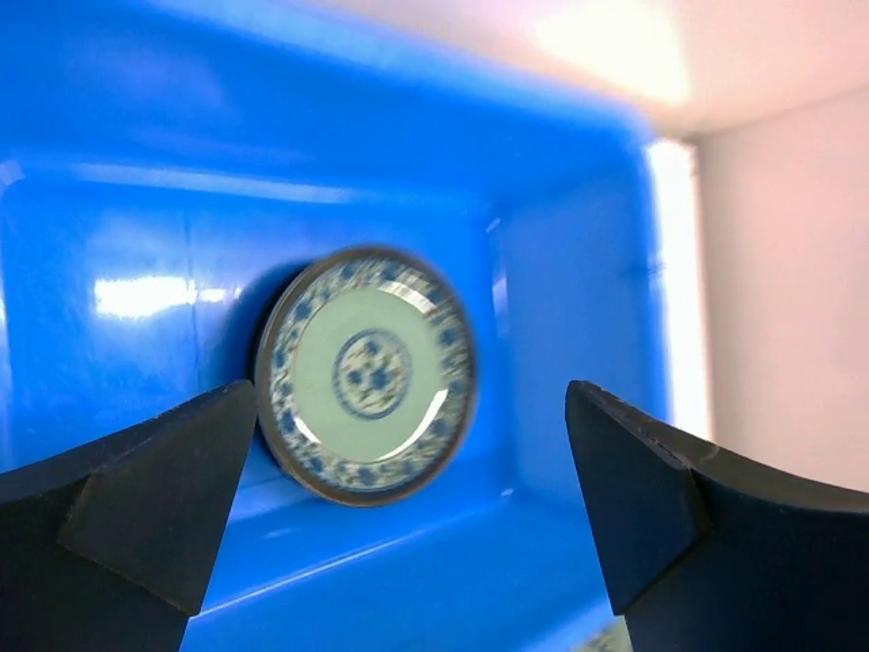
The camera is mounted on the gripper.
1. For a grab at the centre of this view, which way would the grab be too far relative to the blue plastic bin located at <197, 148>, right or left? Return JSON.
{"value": "right"}
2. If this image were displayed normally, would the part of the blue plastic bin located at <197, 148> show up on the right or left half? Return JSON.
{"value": "left"}
